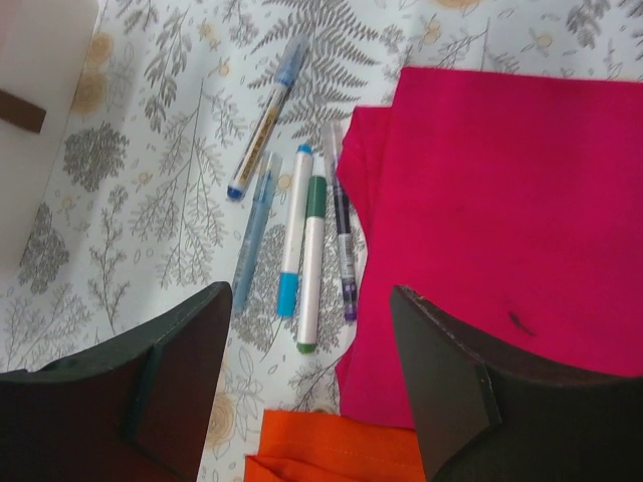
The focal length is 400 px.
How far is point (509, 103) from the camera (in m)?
0.256
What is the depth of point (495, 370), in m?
0.070
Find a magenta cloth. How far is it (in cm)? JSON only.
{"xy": [494, 186], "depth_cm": 24.8}
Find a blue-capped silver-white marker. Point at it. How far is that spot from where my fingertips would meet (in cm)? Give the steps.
Where the fingertips would meet: pixel (309, 292), depth ≈ 14.9 cm
Blue-capped silver-white marker: pixel (295, 50), depth ≈ 30.0 cm
Ahead = object depth − fingertip depth = 30.0 − 14.9 = 15.1 cm
Right of the fingertips ≈ -1.2 cm
Down from the fingertips ≈ -16.7 cm
Distance = √(ahead² + right² + down²) = √(15.1² + (-1.2)² + (-16.7)²) = 22.5 cm
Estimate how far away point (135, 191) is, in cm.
31.6
